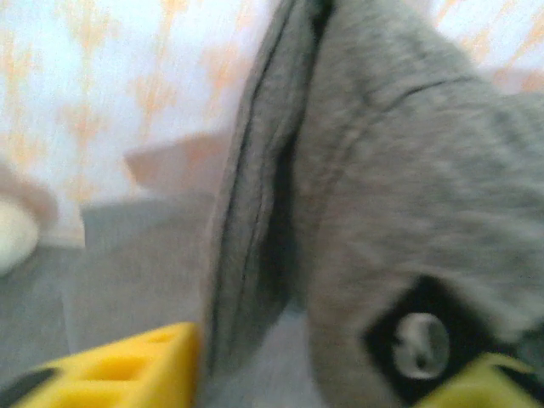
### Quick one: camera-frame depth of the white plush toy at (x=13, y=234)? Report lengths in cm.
41.8cm

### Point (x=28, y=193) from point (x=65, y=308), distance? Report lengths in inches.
6.8in

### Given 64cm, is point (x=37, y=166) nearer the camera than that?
Yes

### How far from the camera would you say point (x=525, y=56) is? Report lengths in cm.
40.4cm

